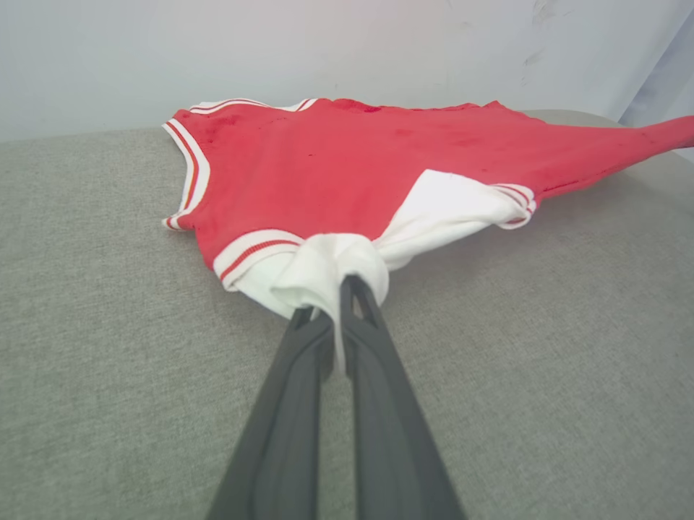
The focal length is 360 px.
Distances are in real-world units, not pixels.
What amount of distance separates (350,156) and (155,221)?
0.15 m

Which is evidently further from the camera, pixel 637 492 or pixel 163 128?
pixel 163 128

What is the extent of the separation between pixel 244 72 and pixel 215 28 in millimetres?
63

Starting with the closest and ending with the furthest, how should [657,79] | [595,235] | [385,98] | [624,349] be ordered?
[624,349]
[595,235]
[385,98]
[657,79]

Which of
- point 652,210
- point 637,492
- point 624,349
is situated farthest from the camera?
point 652,210

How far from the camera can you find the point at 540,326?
0.656 feet

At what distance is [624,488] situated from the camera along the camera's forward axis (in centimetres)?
15.0

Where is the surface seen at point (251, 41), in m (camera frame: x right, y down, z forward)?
(-0.125, -0.288, 0.452)

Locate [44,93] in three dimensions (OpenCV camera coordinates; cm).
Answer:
(-34.9, -19.2, 38.8)

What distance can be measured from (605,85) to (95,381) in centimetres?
120.6

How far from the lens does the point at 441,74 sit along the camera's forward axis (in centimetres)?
62.6

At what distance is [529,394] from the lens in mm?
170

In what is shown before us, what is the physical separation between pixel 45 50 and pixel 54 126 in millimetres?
87

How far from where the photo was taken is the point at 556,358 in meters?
0.19

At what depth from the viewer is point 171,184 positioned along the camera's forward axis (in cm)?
24.4

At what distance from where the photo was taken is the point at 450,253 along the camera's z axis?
0.753 ft

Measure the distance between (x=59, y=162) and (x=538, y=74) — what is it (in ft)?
2.86

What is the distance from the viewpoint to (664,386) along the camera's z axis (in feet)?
0.61

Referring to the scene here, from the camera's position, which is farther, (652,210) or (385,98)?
(385,98)

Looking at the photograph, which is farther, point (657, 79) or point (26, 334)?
point (657, 79)

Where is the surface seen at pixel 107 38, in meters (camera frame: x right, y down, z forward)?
(-0.273, -0.252, 0.382)

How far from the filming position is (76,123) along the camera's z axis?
421 millimetres

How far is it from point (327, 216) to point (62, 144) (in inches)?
9.27
